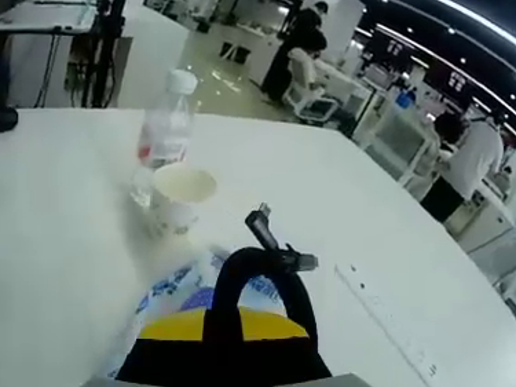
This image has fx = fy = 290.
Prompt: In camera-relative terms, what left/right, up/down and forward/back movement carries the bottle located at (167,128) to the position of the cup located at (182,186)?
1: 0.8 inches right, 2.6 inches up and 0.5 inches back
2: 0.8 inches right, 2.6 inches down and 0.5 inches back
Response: 2: 0.8 inches right, 2.6 inches down and 0.5 inches back

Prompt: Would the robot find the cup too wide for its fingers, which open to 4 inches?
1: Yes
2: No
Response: 2: No

